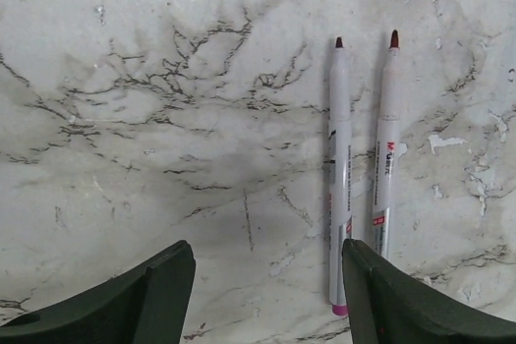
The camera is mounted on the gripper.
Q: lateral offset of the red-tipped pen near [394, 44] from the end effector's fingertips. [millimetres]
53 mm to the right
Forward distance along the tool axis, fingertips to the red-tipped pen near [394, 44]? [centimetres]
roughly 6.9 cm
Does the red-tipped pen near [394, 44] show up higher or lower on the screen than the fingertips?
higher
